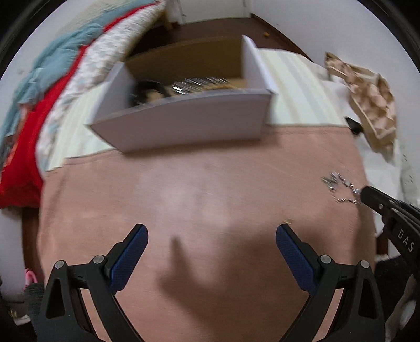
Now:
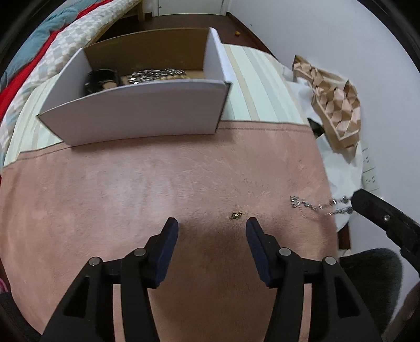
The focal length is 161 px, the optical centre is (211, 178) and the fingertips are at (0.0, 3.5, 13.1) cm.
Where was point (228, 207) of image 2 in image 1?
[277, 207]
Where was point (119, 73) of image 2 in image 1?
[162, 83]
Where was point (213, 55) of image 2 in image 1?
[251, 64]
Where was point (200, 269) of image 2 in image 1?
[249, 267]
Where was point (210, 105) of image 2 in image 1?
[256, 113]
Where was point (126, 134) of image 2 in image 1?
[178, 141]
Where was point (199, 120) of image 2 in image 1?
[247, 126]
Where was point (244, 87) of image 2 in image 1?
[284, 91]
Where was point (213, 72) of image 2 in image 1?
[254, 81]
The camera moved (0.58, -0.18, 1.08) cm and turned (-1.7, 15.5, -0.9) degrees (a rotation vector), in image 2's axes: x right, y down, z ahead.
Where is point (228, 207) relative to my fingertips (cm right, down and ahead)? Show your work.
Same point in image 1: (277, 207)
Lens distortion: small
Without the rotation = (277, 207) rotated by (1.7, -15.5, 0.9) degrees = (230, 201)
Shift in y = 201 - 207 = -6 px, too small to triangulate
Depth by eye: about 14.3 cm
Right of the camera = (x - centre x) * depth / focal length = (228 - 211) * 14.3 / 161 = 1.5 cm
Down from the camera = (y - centre y) * depth / focal length = (207 - 178) * 14.3 / 161 = 2.6 cm
From the fingertips = (right, down, depth) - fingertips = (1.5, 2.6, 14.3) - (0.0, 3.5, 13.1) = (1.5, -0.9, 1.2) cm
Would closing now pinch that exact spot? maybe
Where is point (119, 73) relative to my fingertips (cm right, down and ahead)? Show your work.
Same point in image 1: (162, 83)
Lens distortion: too large to triangulate
Depth by eye: about 16.4 cm
Right of the camera: about -12.9 cm
Down from the camera: about -14.8 cm
From the fingertips = (right, down, depth) - fingertips = (-12.9, -14.8, 16.4) - (0.0, 3.5, 13.1) = (-12.9, -18.3, 3.3) cm
Would closing now pinch that exact spot? no
